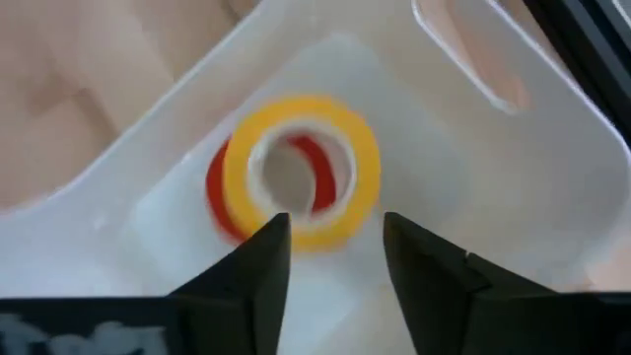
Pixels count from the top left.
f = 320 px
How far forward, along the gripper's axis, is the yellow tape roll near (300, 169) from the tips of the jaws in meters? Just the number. 0.070
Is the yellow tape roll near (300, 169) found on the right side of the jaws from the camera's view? no
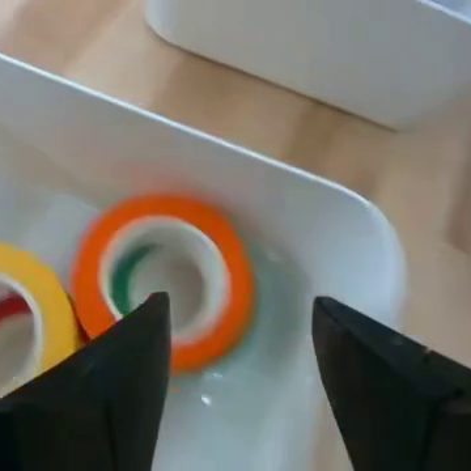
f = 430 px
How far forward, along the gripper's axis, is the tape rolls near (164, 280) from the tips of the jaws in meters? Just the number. 0.069
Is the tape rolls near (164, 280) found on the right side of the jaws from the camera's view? no
